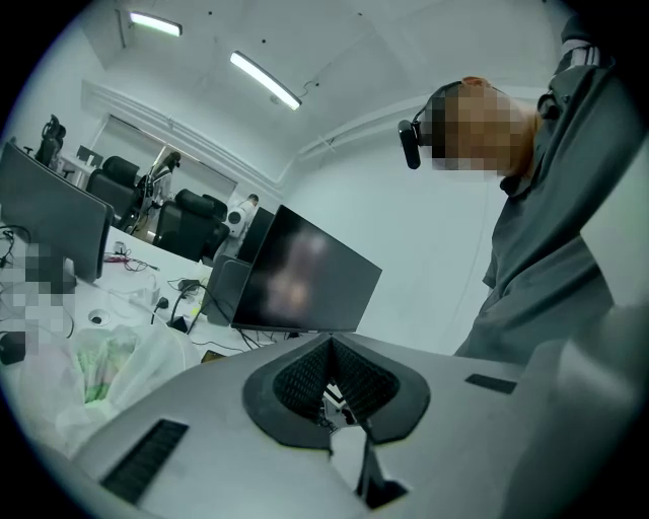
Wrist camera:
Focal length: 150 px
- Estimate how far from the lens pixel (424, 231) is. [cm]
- ~104.6 cm
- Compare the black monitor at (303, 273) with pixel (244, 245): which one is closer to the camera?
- the black monitor at (303, 273)
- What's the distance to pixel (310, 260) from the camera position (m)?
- ~0.470 m
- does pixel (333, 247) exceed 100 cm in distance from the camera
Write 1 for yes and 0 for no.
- 0
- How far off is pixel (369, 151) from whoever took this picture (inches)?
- ~72.1 in
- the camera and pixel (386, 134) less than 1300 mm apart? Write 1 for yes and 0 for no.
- 0
